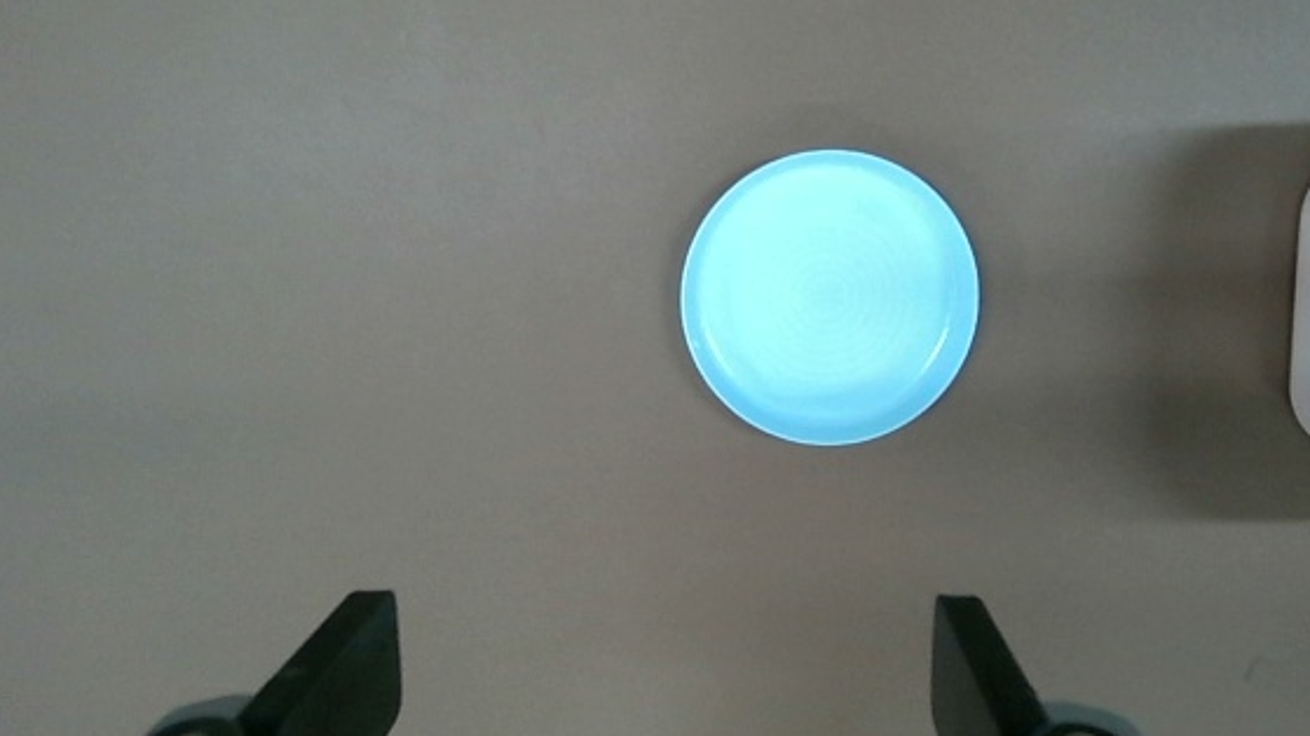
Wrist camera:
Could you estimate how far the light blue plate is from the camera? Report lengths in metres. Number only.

0.581

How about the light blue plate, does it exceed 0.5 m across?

no

